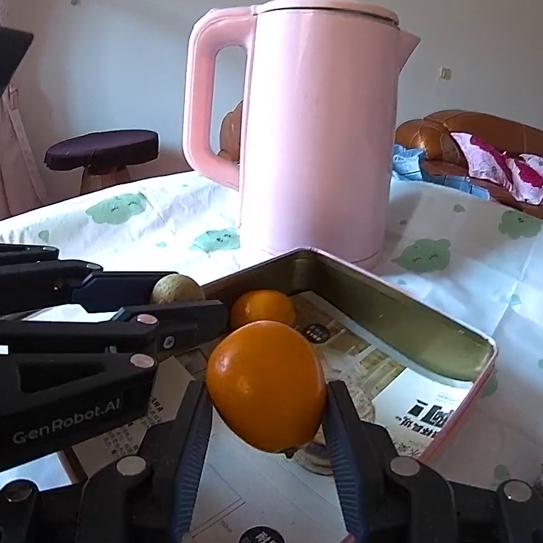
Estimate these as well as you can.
Quick check: is the orange at 264,374 less than 6.5 cm wide? (Y/N)
=> Y.
What vertical direction in the picture is the pink kettle at 323,61 from the orange at 264,374, up or down?
=> Up.
Would getting the pink kettle at 323,61 to the orange at 264,374 involve moving it closer to the camera or farther from the camera?
=> Closer.
